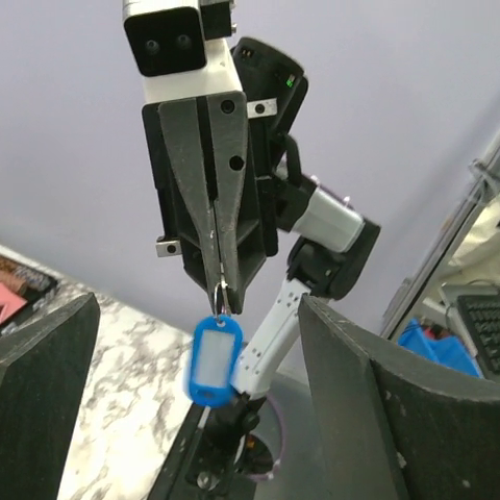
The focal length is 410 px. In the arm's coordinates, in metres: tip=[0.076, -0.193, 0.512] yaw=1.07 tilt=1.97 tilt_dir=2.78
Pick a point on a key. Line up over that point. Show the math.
Key: pixel (213, 359)
Where the gripper would land: below the image
Offset right in the image ≈ 0.019 m
Offset up in the image ≈ 0.018 m
Image right, in the arm's axes = (cos(yaw), sin(yaw)) = (cos(1.07), sin(1.07)) = (0.480, 0.877)
Image up, in the arm's axes = (-sin(yaw), cos(yaw)) = (-0.877, 0.480)
Move = offset right × image right + offset up × image up = 0.019 × (0.480, 0.877) + 0.018 × (-0.877, 0.480) = (-0.007, 0.025) m
New position = tip + move = (0.076, -0.193) + (-0.007, 0.025) = (0.069, -0.168) m
Length of the move = √((-0.007)² + 0.025²) = 0.026 m
Lined up already (within 0.02 m)? 0.026 ≥ 0.02, so no
